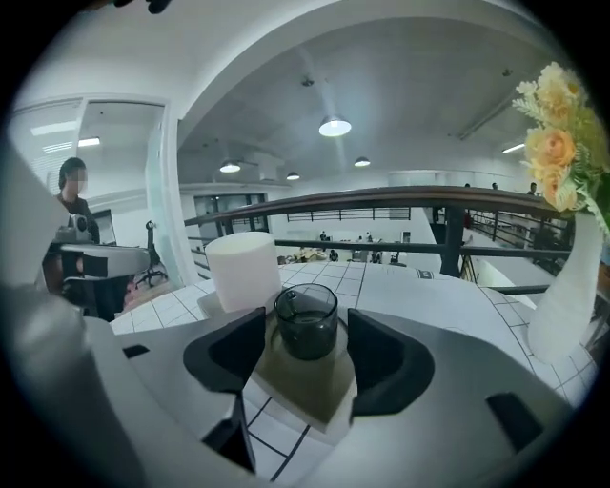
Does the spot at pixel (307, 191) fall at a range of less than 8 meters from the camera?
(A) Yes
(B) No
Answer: A
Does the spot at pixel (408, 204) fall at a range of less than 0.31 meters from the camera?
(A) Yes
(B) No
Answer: B
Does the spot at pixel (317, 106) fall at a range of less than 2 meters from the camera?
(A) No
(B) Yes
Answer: A
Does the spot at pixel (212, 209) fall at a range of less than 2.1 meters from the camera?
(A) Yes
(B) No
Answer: B
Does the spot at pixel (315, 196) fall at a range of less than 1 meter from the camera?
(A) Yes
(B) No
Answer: A
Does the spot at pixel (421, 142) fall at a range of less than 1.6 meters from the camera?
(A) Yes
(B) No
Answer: B
